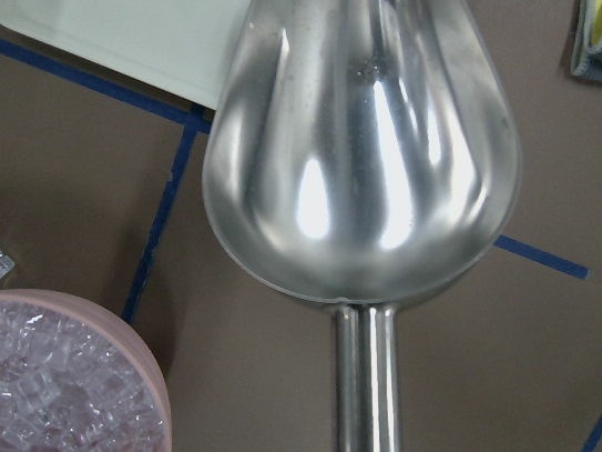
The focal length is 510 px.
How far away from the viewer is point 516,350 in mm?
404

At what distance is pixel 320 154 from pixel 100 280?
0.299 meters

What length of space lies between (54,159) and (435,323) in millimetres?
314

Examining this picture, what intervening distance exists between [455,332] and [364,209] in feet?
0.942

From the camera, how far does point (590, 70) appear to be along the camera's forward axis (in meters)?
0.354

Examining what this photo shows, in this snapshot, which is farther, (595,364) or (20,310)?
(595,364)

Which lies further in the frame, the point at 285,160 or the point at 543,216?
the point at 543,216

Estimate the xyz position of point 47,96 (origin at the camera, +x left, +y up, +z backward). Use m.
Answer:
(0.182, 0.093, -0.377)

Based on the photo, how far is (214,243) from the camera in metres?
0.394

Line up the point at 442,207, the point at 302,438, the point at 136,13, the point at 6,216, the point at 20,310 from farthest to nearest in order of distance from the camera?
the point at 302,438 → the point at 6,216 → the point at 136,13 → the point at 20,310 → the point at 442,207

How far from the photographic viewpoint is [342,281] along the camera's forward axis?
0.144 metres

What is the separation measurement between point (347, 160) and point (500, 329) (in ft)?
0.993

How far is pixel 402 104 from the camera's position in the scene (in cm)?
16.1

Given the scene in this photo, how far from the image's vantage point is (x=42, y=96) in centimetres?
37.7

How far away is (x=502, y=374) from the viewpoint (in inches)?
16.07

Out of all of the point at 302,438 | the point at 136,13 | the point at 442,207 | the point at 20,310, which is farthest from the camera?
the point at 302,438

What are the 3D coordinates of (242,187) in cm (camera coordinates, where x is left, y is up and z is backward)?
(1.9, 1.2, -16.4)

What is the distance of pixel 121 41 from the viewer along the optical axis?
36.6 centimetres

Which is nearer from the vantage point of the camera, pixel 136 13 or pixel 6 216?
pixel 136 13

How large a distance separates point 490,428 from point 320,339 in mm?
162

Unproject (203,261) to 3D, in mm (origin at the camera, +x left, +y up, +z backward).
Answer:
(75, -27, -397)

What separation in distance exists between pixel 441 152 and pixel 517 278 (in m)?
0.274

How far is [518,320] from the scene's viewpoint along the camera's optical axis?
0.399 metres
